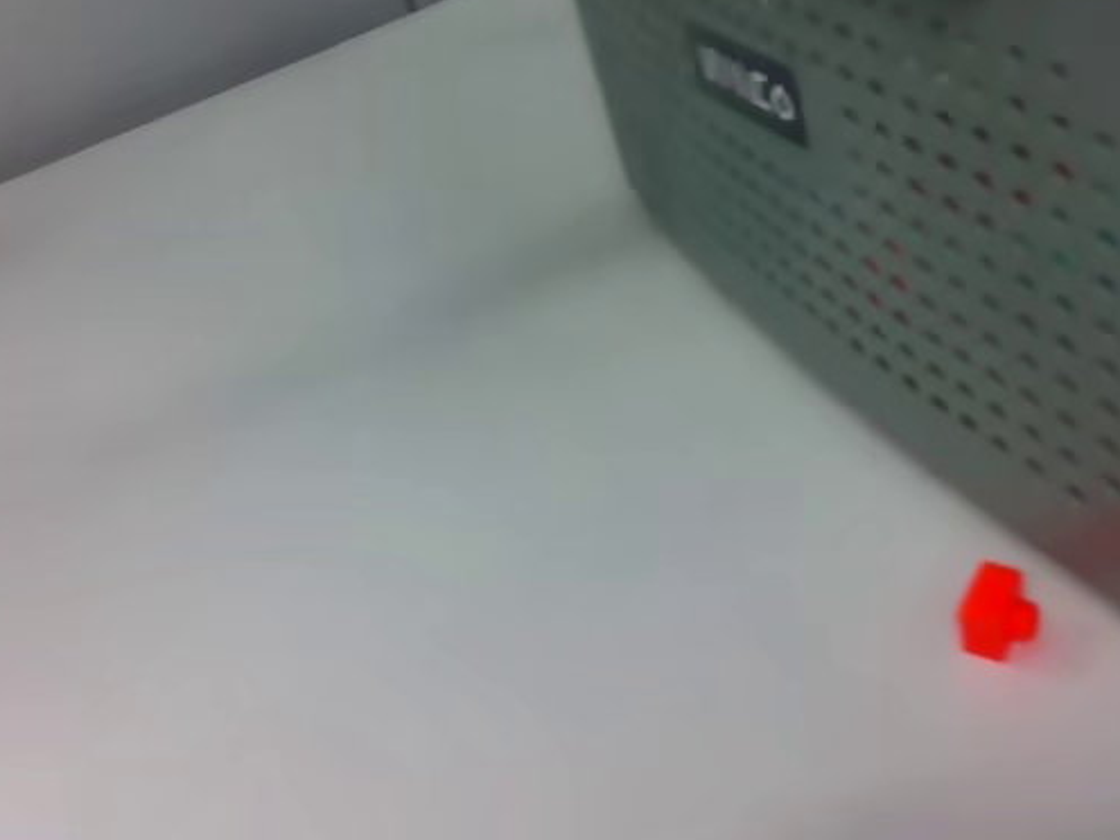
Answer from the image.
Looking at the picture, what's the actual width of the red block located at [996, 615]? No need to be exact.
about 2 cm
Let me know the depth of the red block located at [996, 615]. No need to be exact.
about 30 cm
